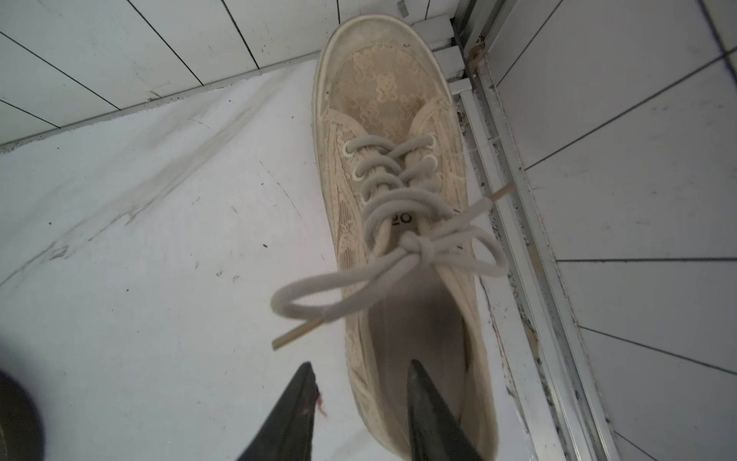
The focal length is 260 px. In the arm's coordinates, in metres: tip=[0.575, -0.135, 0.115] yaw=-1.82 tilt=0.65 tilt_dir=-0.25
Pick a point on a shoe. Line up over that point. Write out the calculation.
Shoe: at (385, 125)
Where the gripper would land: (359, 360)
Gap right in the picture: about 0.015 m
Gap up in the picture: about 0.117 m
Picture right, in the arm's axes = (cos(yaw), sin(yaw)) = (cos(-1.82), sin(-1.82)) = (-0.247, -0.969)
Picture up, in the arm's axes = (-sin(yaw), cos(yaw)) = (0.969, -0.247)
Move = gap right * picture right + gap up * picture up = 0.015 * (-0.247, -0.969) + 0.117 * (0.969, -0.247) = (0.110, -0.043) m
New position = tip + move = (0.575, -0.135) + (0.110, -0.043) = (0.685, -0.178) m
Distance to move = sqrt(0.110^2 + (-0.043)^2) = 0.118 m
Lined up already (within 0.02 m)? 0.118 >= 0.02, so no
